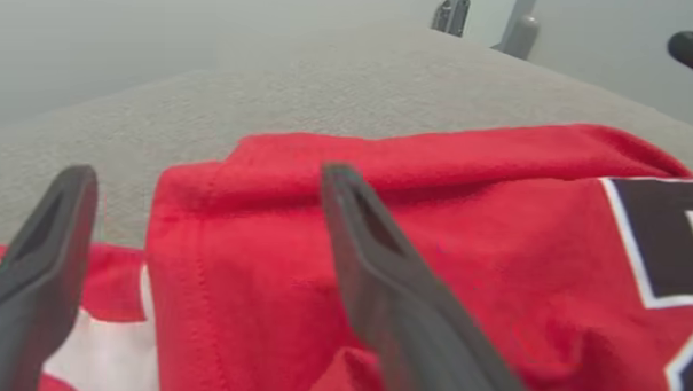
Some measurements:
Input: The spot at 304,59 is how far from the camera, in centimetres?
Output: 51.6 centimetres
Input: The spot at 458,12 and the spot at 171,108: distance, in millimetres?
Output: 843 millimetres
